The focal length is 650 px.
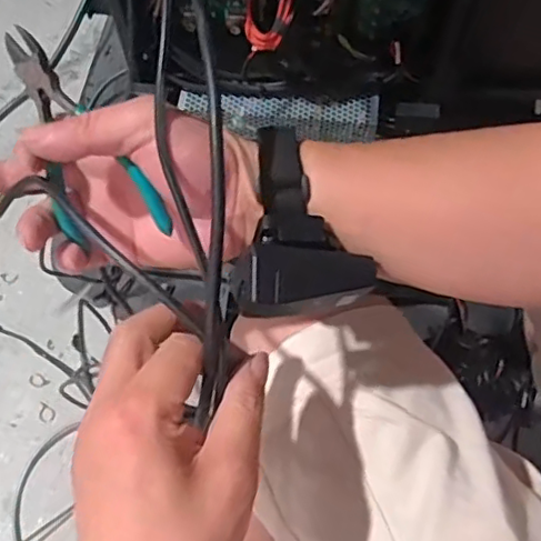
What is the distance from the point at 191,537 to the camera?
281mm

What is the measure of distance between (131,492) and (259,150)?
0.179m

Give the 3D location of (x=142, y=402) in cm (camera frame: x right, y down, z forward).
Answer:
(-5.8, 5.8, 29.3)

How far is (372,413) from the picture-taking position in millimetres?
416

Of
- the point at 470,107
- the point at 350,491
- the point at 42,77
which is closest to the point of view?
the point at 42,77

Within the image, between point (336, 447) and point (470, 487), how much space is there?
80mm

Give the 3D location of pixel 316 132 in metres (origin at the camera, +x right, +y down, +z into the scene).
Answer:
(0.040, -0.126, 0.584)

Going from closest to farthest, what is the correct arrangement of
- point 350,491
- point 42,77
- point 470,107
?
point 42,77 → point 350,491 → point 470,107

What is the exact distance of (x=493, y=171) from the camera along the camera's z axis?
13.09 inches

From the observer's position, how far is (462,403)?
17.68 inches

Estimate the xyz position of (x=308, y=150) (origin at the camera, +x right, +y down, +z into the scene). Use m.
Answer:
(0.020, -0.066, 0.348)

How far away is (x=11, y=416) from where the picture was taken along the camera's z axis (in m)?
0.930

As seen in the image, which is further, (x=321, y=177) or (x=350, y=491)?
(x=350, y=491)

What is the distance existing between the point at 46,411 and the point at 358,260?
726 millimetres

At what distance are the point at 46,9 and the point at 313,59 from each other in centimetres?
91.6

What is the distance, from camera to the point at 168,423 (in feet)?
0.966

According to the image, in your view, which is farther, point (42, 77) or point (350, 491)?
point (350, 491)

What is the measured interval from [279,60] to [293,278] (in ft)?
1.141

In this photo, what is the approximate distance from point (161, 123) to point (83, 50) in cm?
99.7

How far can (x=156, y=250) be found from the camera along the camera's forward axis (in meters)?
0.373

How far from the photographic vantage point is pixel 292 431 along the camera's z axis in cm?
43.9

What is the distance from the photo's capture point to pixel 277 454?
44.7cm

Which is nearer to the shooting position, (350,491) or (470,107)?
(350,491)
